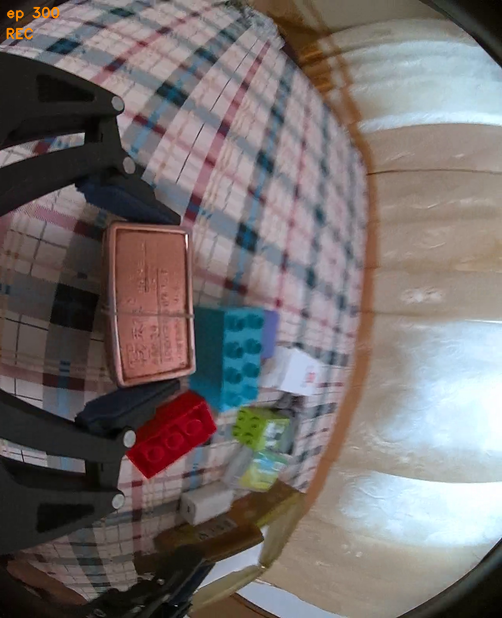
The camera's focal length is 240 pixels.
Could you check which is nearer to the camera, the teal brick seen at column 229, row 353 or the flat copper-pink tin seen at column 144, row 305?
the flat copper-pink tin
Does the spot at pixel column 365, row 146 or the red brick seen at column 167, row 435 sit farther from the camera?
the spot at pixel column 365, row 146
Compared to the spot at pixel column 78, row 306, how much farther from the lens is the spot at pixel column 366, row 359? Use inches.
9.2 inches
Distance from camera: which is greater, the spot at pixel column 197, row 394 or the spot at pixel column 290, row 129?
the spot at pixel column 290, row 129
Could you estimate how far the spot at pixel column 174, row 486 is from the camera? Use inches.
5.7 inches
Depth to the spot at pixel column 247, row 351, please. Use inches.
5.6 inches
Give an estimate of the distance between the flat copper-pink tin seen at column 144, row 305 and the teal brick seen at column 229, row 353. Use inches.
2.3 inches
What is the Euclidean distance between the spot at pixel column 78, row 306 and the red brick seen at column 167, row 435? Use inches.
3.4 inches
